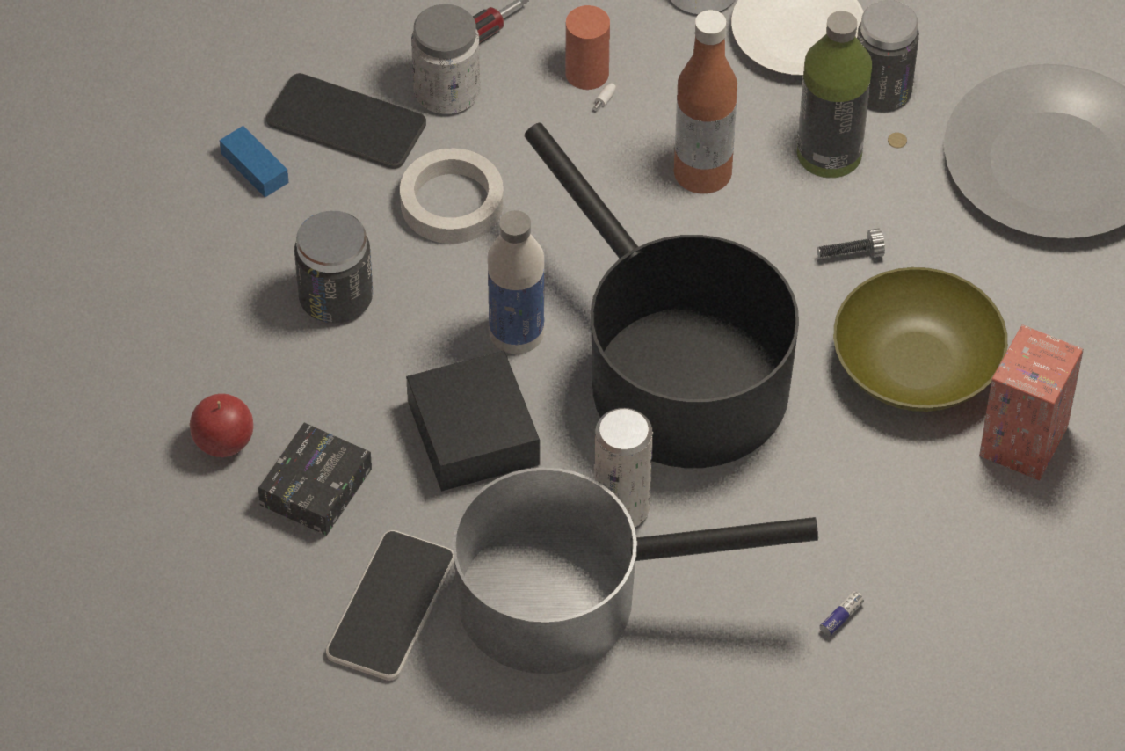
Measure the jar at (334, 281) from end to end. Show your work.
Real size ≈ 11.3 cm
Endpoints: (329, 210), (337, 322)
Size in pixels = √((337 - 329)² + (322 - 210)²) = 112 px
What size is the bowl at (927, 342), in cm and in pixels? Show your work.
Real size ≈ 16.3 cm
Endpoints: (844, 300), (992, 375)
Size in pixels = √((992 - 844)² + (375 - 300)²) = 166 px
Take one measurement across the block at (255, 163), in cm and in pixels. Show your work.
Real size ≈ 8.1 cm
Endpoints: (227, 135), (280, 188)
Size in pixels = √((280 - 227)² + (188 - 135)²) = 75 px
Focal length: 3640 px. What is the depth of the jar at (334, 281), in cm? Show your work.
Depth = focal length · real size / size in pixels = 3640 · 11.3 / 112 = 367.2 cm
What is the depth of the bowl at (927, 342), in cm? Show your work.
Depth = focal length · real size / size in pixels = 3640 · 16.3 / 166 = 357.4 cm
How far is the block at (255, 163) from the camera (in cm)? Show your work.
Depth = focal length · real size / size in pixels = 3640 · 8.1 / 75 = 393.1 cm
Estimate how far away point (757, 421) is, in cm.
349.2
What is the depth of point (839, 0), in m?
3.852
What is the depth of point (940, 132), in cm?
376.8
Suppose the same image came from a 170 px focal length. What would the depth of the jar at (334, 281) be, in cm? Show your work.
Depth = focal length · real size / size in pixels = 170 · 11.3 / 112 = 17.2 cm
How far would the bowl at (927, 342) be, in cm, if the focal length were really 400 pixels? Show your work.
Depth = focal length · real size / size in pixels = 400 · 16.3 / 166 = 39.3 cm
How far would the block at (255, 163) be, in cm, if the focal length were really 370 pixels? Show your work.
Depth = focal length · real size / size in pixels = 370 · 8.1 / 75 = 40.0 cm
